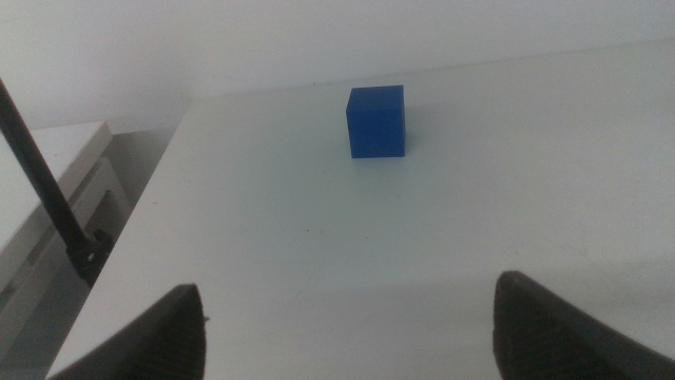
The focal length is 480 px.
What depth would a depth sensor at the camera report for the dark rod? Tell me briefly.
Maybe 41.2cm.
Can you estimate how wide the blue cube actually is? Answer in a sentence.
It's about 4.9cm across.
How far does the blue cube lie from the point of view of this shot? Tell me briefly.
Close to 40.9cm.
